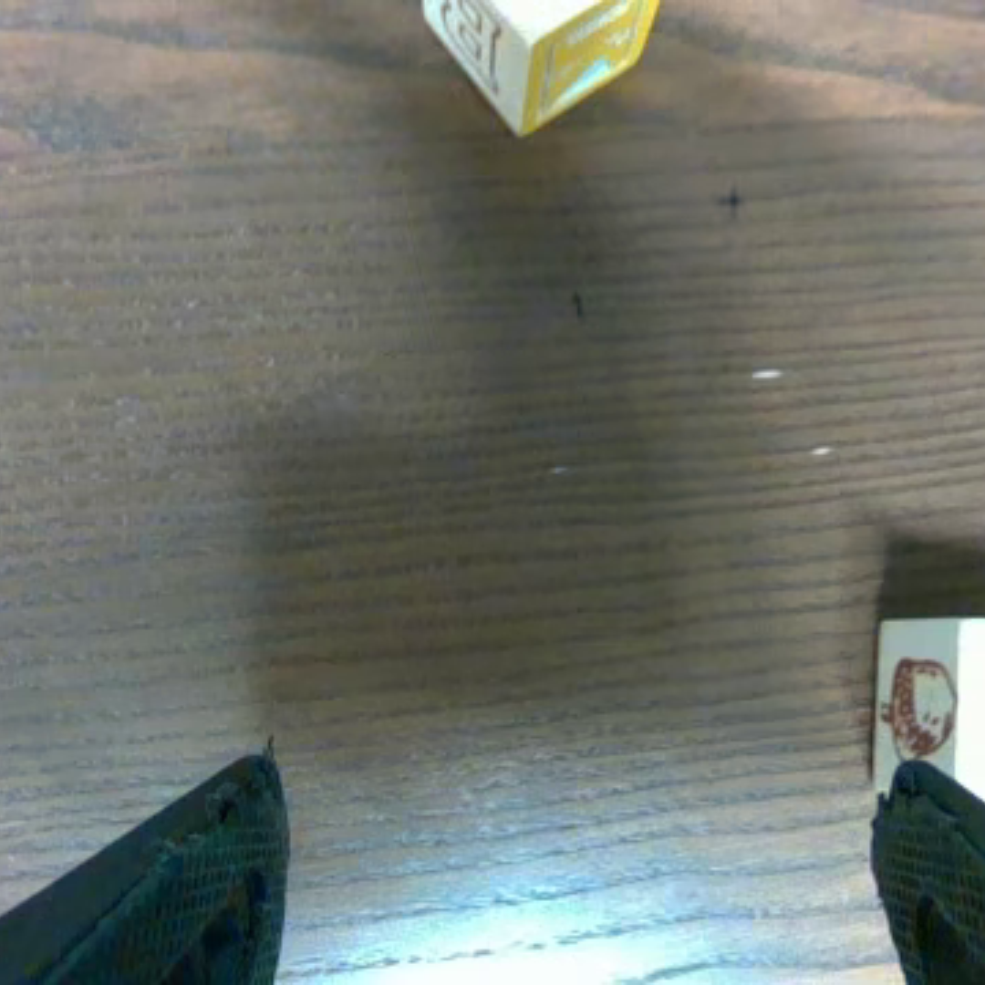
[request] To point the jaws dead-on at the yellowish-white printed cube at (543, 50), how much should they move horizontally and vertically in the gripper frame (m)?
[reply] 0.006 meters to the left, 0.074 meters up
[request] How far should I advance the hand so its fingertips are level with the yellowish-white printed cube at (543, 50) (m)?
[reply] Approximately 0.091 meters
